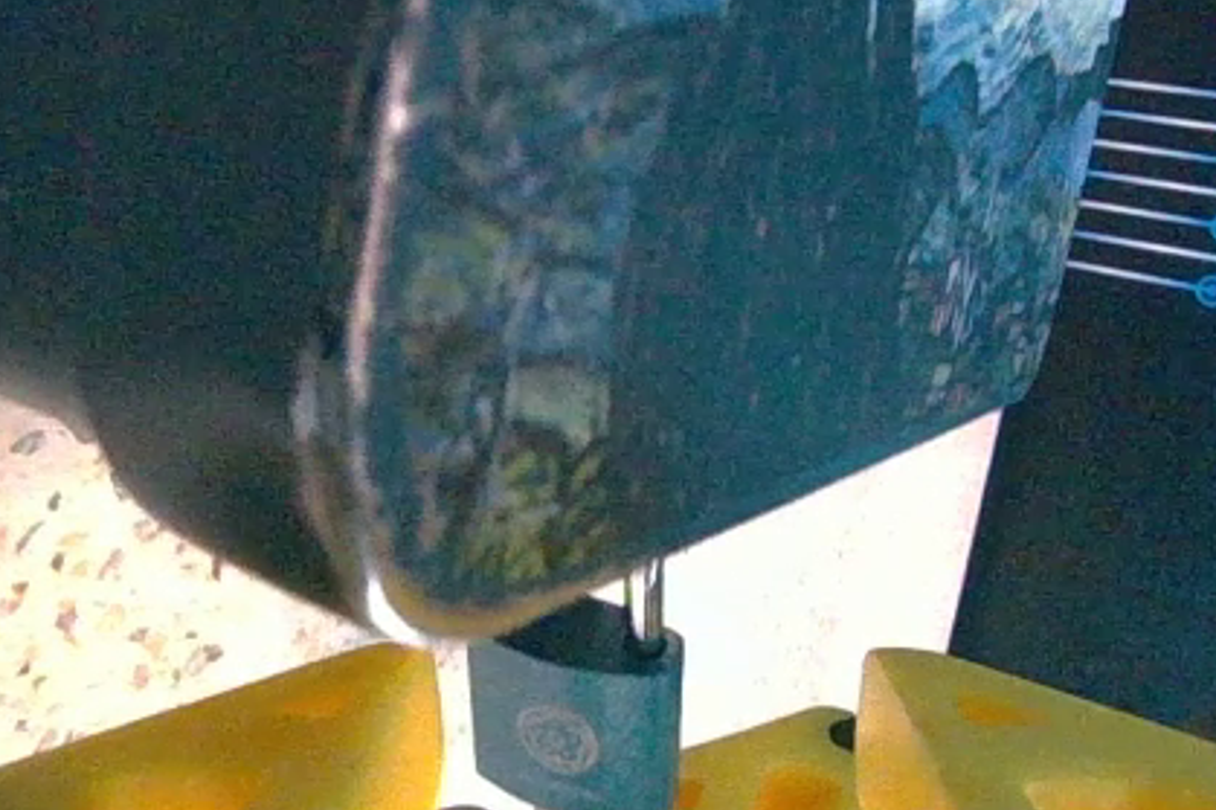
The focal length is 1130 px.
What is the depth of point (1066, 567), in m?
0.666
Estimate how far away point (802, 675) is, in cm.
37.7
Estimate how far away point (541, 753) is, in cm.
12.8
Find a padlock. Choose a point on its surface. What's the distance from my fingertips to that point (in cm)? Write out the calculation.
Where the fingertips would meet: at (647, 704), depth: about 9.3 cm
Padlock: at (578, 695), depth: about 12.2 cm
Ahead = object depth - fingertip depth = 12.2 - 9.3 = 2.9 cm
Right of the fingertips: about -0.7 cm
Down from the fingertips: about 1.0 cm
Straight-line distance = sqrt(ahead^2 + right^2 + down^2) = sqrt(2.9^2 + (-0.7)^2 + 1.0^2) = 3.1 cm
